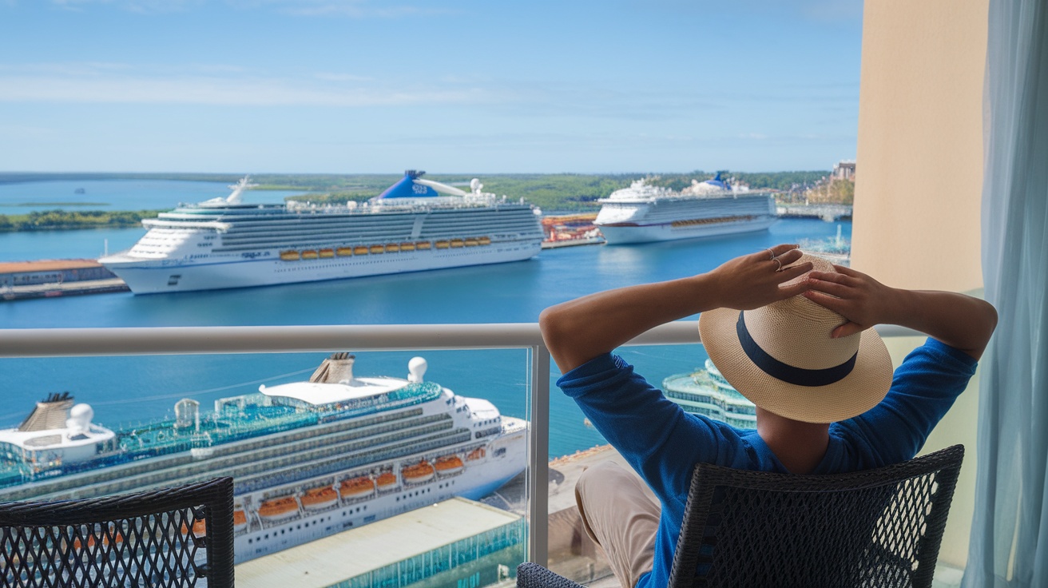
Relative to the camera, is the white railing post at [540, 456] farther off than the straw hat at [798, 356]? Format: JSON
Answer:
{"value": true}
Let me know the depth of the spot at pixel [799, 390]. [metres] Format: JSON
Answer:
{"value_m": 2.172}
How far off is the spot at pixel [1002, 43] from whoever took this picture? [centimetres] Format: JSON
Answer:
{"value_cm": 334.7}
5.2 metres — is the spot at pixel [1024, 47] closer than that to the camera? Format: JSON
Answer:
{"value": true}
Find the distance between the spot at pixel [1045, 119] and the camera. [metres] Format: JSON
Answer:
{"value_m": 3.294}
